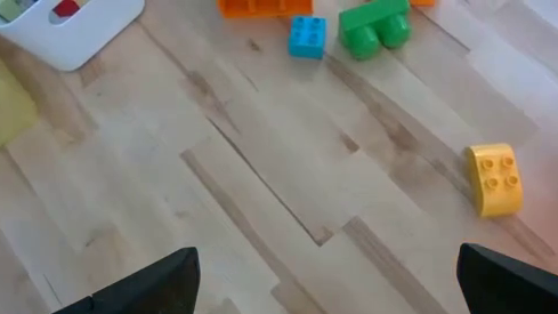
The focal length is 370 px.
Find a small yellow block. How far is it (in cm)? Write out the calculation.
Location: (491, 158)
Opposite edges: (489, 145), (502, 215)
Size in the image = sqrt((502 - 489)^2 + (215 - 145)^2) = 71 px
Actual size: about 5.9 cm
Depth = focal length * actual size / size in the image = 370 * 5.9 / 71 = 30.7 cm
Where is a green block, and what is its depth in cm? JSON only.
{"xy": [374, 23], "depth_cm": 33.9}
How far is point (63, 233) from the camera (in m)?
0.348
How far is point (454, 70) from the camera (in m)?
0.349
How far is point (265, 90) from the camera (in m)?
0.363
